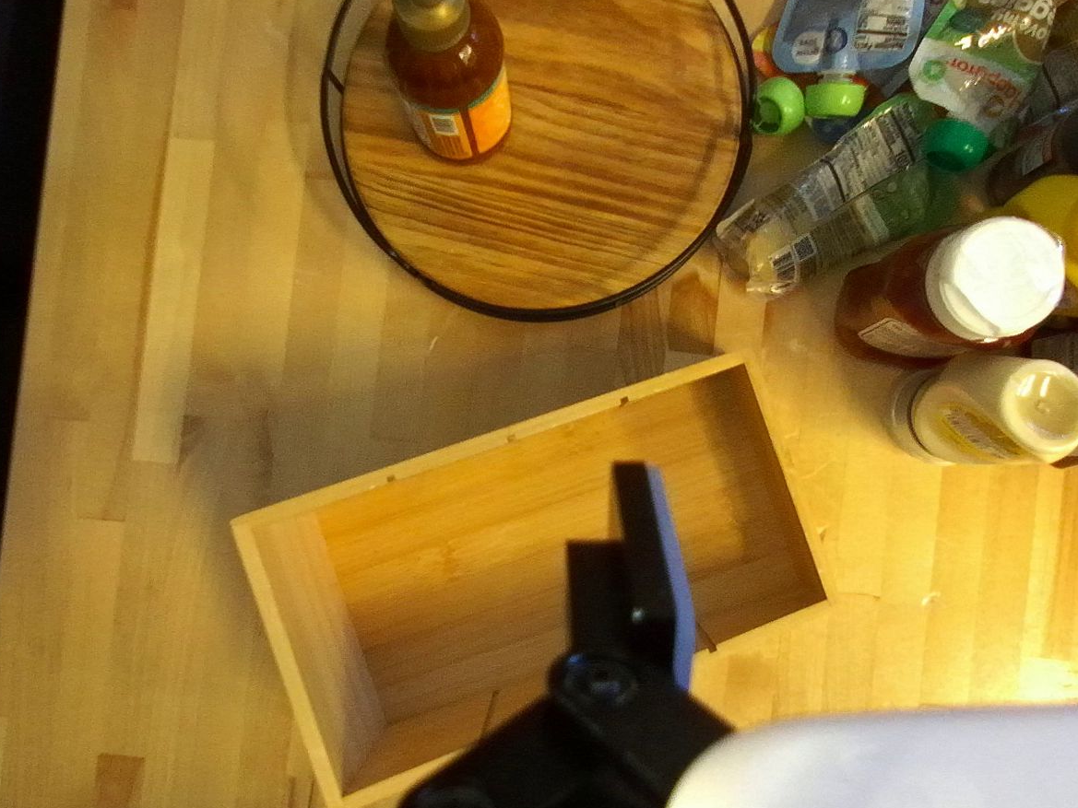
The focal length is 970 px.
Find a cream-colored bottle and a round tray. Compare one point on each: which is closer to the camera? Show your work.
Cream-colored bottle: at (993, 411), depth ≈ 43.9 cm
Round tray: at (544, 231), depth ≈ 55.1 cm
Depths: 43.9 < 55.1
Answer: cream-colored bottle
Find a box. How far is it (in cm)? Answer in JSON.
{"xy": [409, 559], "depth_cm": 56.2}
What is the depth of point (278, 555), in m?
0.47
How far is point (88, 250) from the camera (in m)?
0.58
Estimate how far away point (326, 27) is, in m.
0.58
